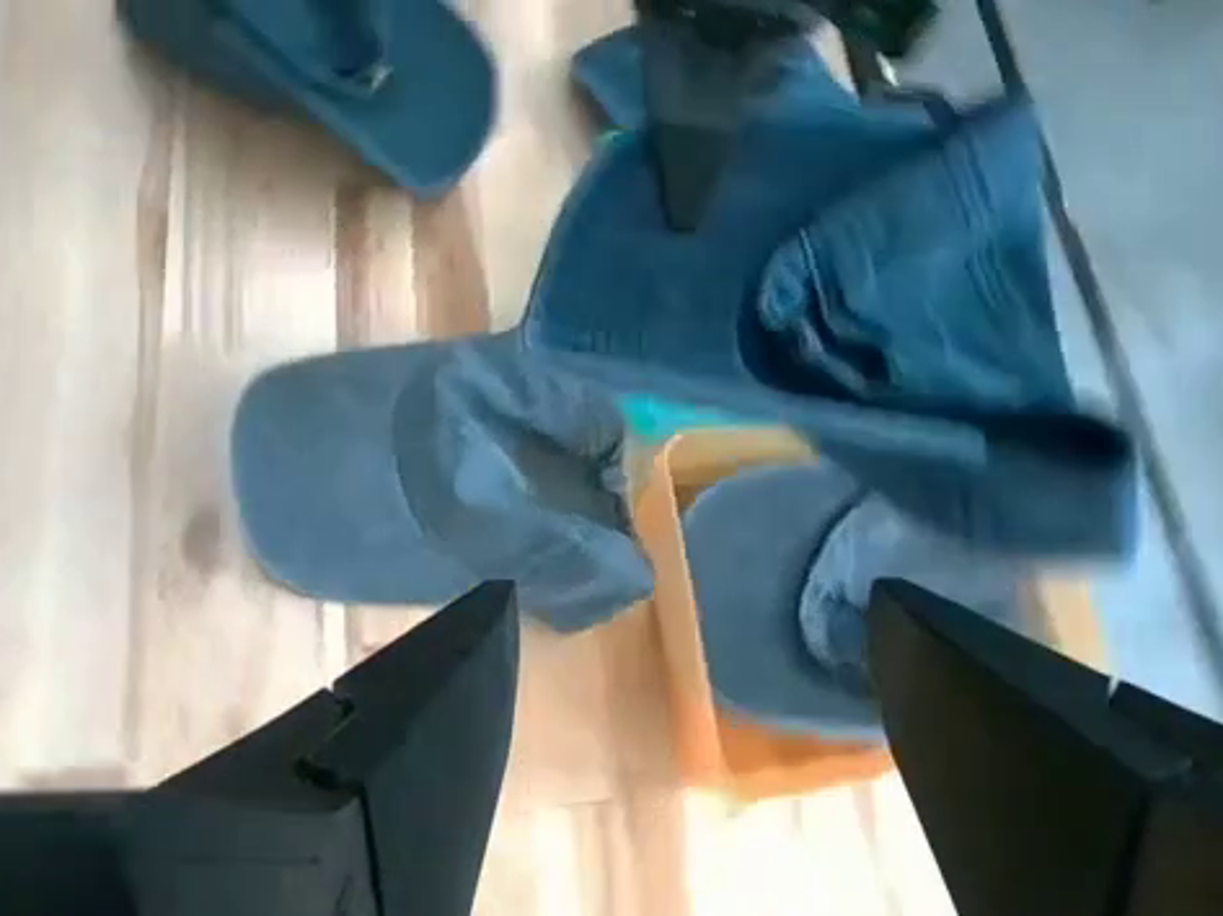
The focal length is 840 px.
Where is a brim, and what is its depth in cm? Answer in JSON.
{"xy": [758, 521], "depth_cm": 49.0}
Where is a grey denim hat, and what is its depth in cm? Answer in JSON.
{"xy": [425, 451], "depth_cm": 40.1}
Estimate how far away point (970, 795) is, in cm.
8.1
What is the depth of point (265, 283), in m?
0.470
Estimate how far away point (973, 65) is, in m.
2.269
